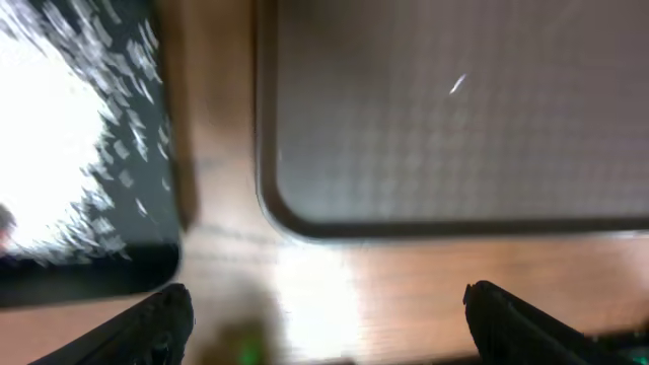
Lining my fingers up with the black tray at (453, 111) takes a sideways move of 9.8 cm to the right.
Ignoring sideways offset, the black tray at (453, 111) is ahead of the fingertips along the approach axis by 18.0 cm.
